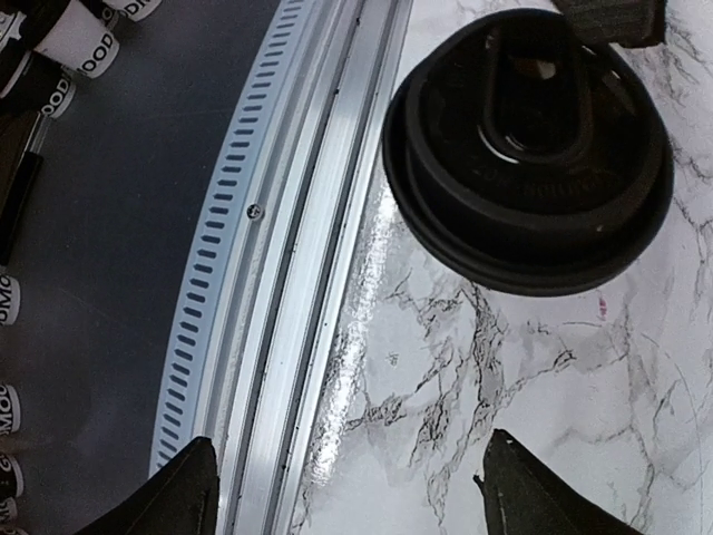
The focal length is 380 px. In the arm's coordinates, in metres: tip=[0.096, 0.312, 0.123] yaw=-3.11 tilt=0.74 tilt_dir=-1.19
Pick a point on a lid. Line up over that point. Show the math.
Lid: at (529, 145)
Where the gripper would land: (410, 405)
Offset right in the picture ≈ 0.050 m
Offset up in the picture ≈ 0.077 m
Picture right, in the arm's axes = (cos(yaw), sin(yaw)) = (cos(-3.11), sin(-3.11)) = (-1.000, -0.032)
Picture up, in the arm's axes = (-sin(yaw), cos(yaw)) = (0.032, -1.000)
Move = offset right × picture right + offset up × picture up = 0.050 × (-1.000, -0.032) + 0.077 × (0.032, -1.000) = (-0.048, -0.079) m
Goal = tip + move = (0.096, 0.312) + (-0.048, -0.079) = (0.048, 0.233) m
Length of the move = √((-0.048)² + (-0.079)²) = 0.092 m
Lined up before the move (within 0.02 m)? 0.092 ≥ 0.02, so no
